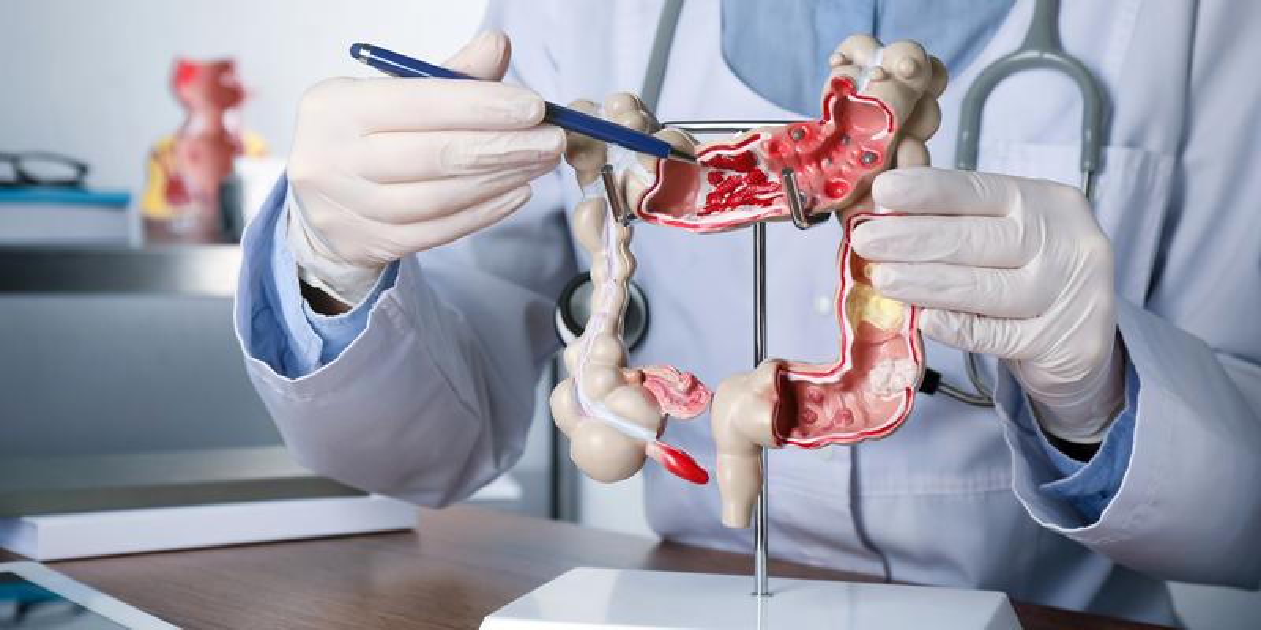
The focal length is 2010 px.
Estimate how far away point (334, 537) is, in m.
1.06
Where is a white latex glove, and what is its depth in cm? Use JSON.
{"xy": [1008, 284], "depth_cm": 78.2}
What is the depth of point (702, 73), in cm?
106.6
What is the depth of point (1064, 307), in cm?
78.8
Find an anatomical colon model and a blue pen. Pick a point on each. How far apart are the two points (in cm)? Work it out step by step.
Anatomical colon model: pixel (732, 200), depth ≈ 81.1 cm
Blue pen: pixel (549, 117), depth ≈ 79.7 cm
Difference in the image plane ≈ 8.0 cm
Depth difference = 81.1 - 79.7 = 1.4 cm
Total distance = √(difference in the image plane² + depth difference²) = √(8.0² + 1.4²) = 8.1 cm
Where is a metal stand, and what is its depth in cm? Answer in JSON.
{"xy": [757, 361], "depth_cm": 84.5}
